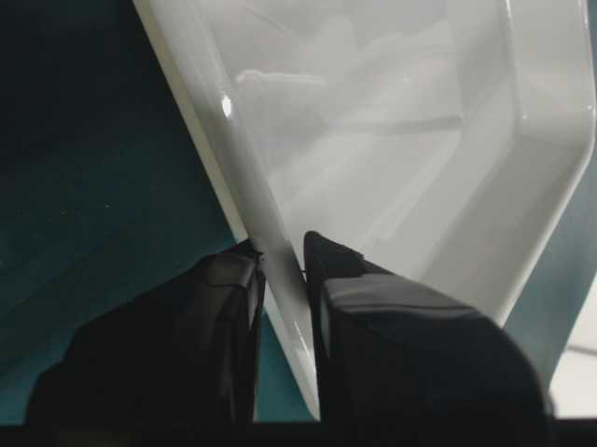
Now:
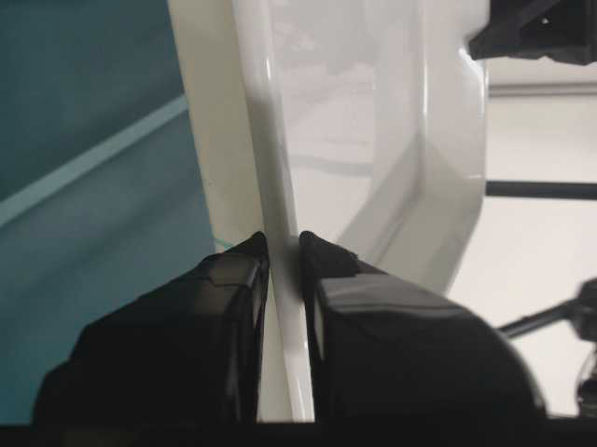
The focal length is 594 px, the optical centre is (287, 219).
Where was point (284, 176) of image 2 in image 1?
moved
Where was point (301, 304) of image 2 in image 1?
moved
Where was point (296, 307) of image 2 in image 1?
moved
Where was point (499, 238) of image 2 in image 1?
out of view
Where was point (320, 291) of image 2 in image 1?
on the gripper
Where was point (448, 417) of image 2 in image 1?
on the gripper
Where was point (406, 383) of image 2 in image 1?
on the gripper
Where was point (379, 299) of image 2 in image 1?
on the gripper
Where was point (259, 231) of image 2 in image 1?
moved
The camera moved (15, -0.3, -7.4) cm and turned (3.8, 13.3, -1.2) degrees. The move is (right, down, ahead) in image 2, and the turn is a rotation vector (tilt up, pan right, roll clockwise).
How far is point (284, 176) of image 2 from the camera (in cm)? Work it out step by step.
Match in image 1: it moved, so can't triangulate
Estimated depth ≈ 14.3 cm
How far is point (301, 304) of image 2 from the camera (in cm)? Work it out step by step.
Match in image 1: it moved, so can't triangulate
Estimated depth ≈ 15.4 cm
